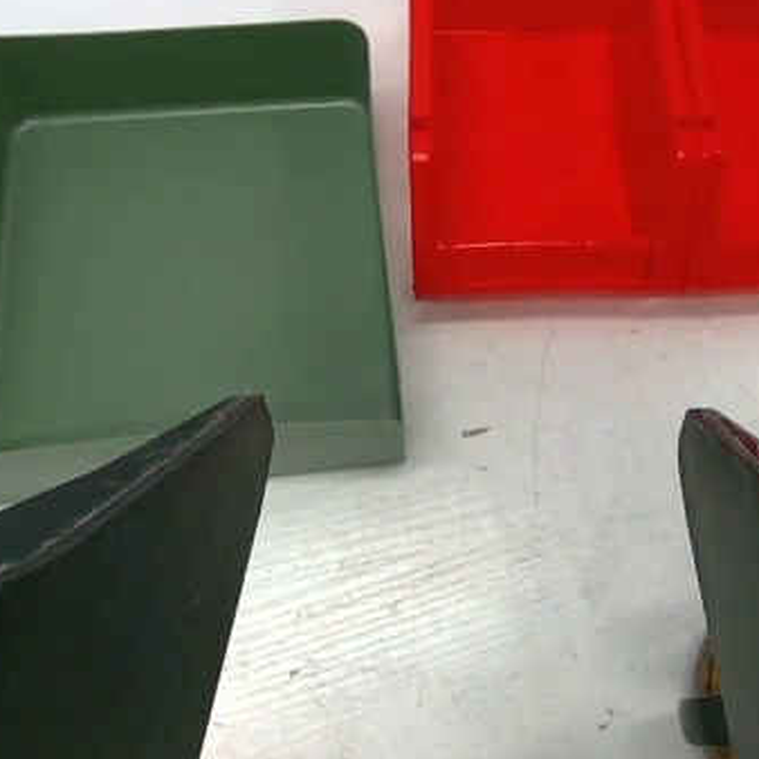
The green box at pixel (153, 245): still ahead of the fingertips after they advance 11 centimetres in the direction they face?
Yes
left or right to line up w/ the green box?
Left
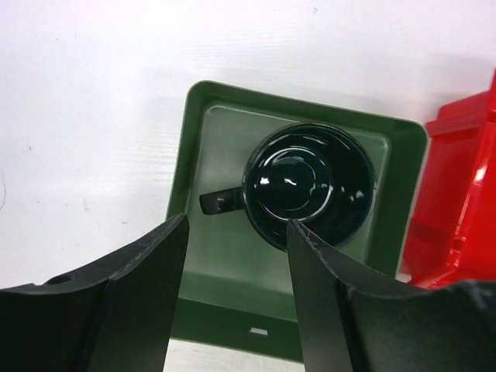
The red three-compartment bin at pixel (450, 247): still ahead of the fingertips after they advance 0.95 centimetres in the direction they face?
Yes
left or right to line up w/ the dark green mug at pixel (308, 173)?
Right
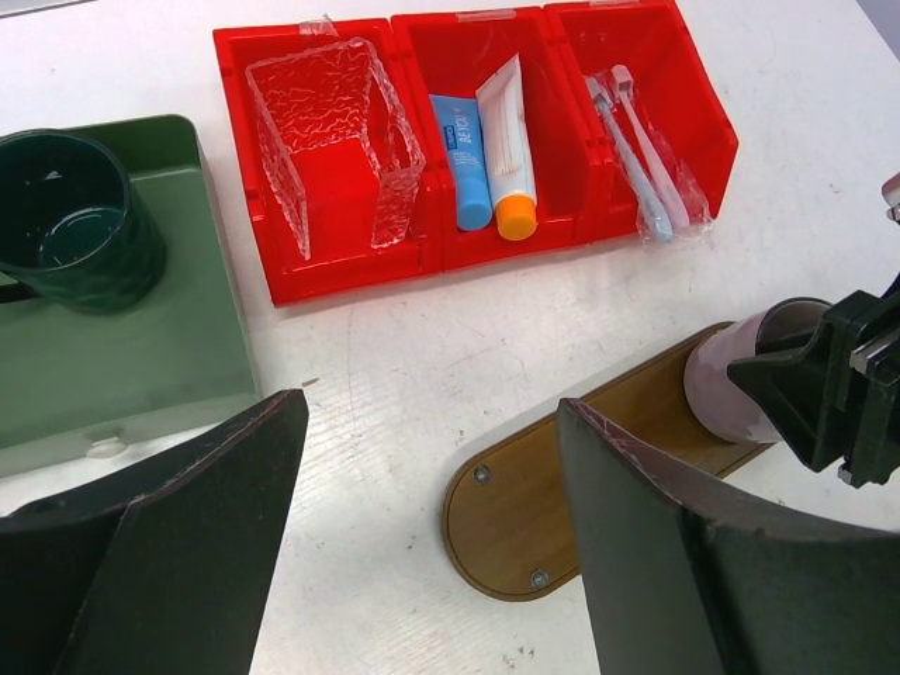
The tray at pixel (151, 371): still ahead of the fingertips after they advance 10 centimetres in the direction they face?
Yes
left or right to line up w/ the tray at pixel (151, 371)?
Left
